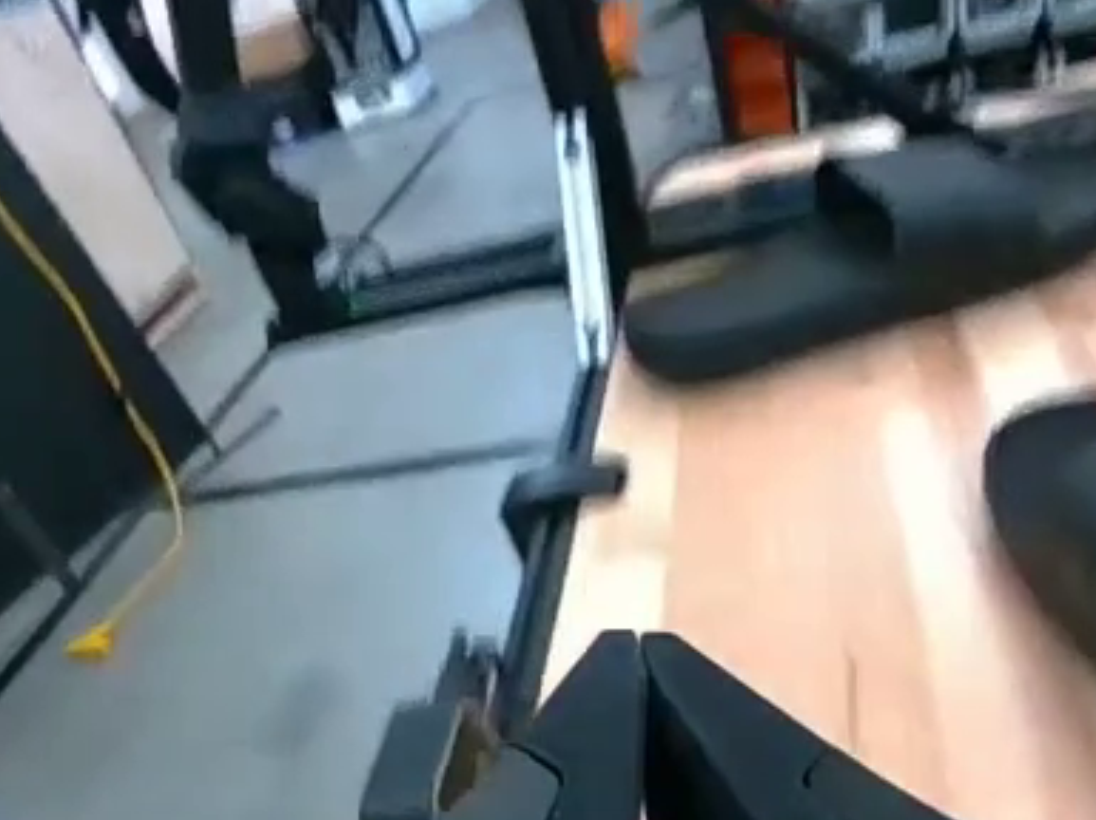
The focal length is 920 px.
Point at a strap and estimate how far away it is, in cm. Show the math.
Pixel: (929, 195)
Opposite edges: (819, 207), (1035, 192)
Size in pixels = sqrt((1035 - 819)^2 + (207 - 192)^2) = 217 px
Actual size: about 10.9 cm
Distance = focal length * actual size / size in pixels = 920 * 10.9 / 217 = 46.2 cm
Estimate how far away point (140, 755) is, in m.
1.691
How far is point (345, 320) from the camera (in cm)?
69.0
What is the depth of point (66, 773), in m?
1.719
